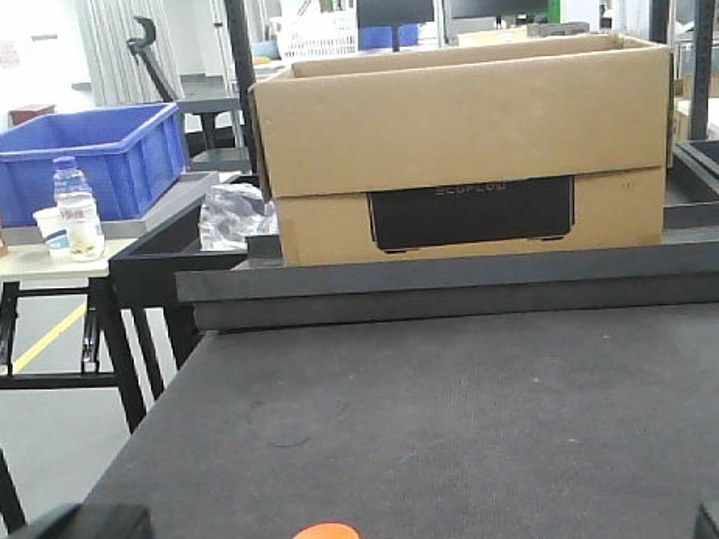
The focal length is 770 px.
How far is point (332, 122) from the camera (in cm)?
86.8
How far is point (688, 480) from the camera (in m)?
0.62
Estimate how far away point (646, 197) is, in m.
0.91
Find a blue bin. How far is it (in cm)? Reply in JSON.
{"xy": [128, 151], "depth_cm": 152.4}
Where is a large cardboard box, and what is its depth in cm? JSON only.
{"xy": [512, 148], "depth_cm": 87.8}
